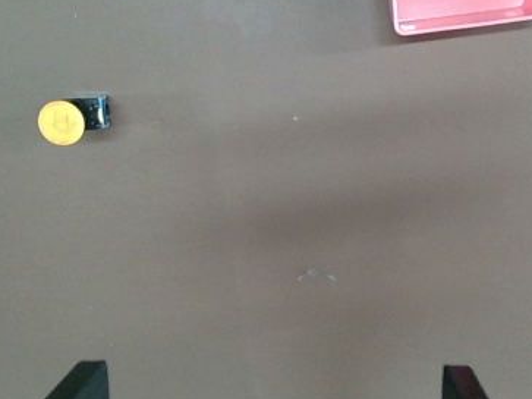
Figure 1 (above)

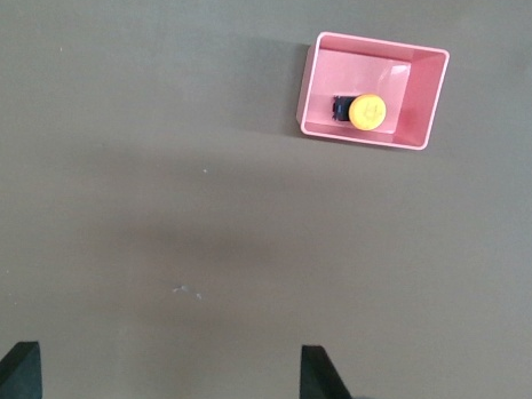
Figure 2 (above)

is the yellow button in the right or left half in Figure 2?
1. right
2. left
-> 1. right
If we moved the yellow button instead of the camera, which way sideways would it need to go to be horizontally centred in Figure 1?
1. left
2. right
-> 2. right
